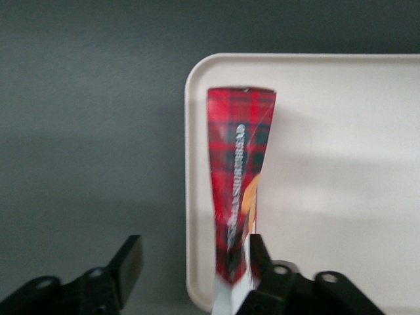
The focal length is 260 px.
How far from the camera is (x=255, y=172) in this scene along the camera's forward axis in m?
0.153

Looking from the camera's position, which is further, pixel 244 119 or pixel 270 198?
pixel 270 198

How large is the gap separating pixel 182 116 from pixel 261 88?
4.57 inches

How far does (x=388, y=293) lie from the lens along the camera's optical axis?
0.275 meters

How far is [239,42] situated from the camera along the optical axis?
23.9 cm

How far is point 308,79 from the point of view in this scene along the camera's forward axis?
24.1 centimetres

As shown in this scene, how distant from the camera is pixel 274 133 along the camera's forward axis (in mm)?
250

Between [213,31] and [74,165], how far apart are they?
19.4 centimetres

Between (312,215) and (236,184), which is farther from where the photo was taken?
(312,215)

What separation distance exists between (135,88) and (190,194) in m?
0.119

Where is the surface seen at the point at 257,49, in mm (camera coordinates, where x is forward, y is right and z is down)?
(239, 43, -106)

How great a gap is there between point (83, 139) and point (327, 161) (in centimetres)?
24.9

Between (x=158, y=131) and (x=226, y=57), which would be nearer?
(x=226, y=57)

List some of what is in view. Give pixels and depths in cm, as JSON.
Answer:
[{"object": "red cookie box", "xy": [237, 197], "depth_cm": 15.2}]

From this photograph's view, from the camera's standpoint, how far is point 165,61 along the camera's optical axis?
245 millimetres

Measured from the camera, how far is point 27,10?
242mm

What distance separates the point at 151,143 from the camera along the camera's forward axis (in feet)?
0.850

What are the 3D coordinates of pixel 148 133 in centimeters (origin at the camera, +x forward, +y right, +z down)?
(25.7, -6.4, -2.8)
